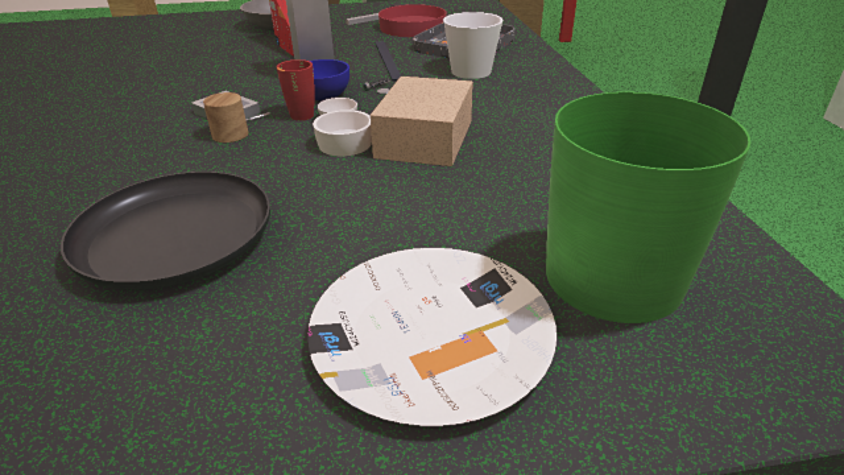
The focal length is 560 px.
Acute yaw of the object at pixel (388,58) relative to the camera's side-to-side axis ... 78 deg
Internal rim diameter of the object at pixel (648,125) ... 125 millimetres
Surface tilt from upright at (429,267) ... 71 deg
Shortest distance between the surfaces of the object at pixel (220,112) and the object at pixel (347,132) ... 95 millimetres
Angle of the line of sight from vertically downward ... 54 deg
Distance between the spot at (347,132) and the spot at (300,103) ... 122 millimetres
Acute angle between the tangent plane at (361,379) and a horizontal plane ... 19 deg
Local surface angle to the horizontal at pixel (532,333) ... 19 deg
